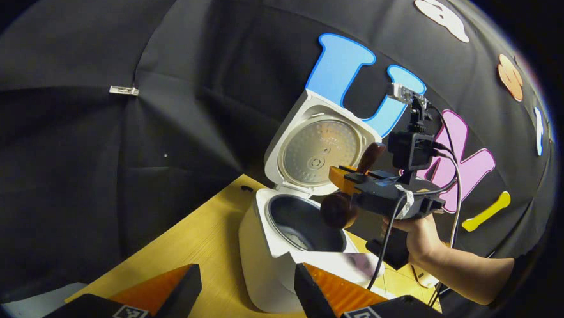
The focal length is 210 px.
Please give distance of the point at (x=129, y=217) from the point at (x=365, y=301). Measure in inches. Leave out the unit.
31.6
Is the camera closer to the point at (x=129, y=217) than to the point at (x=244, y=278)?
No
Could you check if the point at (x=202, y=59) is closer to the camera than 40 inches?
Yes
The point at (x=156, y=62): less than 8.8 inches from camera?
No
2 inches: is the point at (x=365, y=301) farther than that from the camera?
Yes
how far away is the point at (x=389, y=205) from the camera in this shot
Measure in inches. Leave out the unit.
8.1
what is distance of the point at (x=221, y=97) to the camera
Measure in inches. Leave out the unit.
24.1
